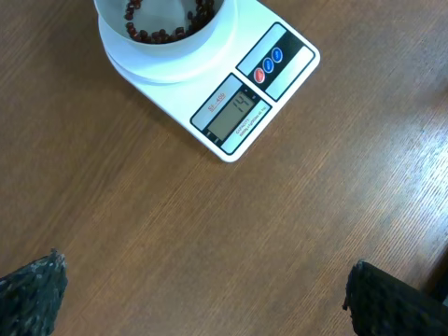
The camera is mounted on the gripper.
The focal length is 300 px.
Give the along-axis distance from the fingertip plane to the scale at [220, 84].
9.7 in or so.
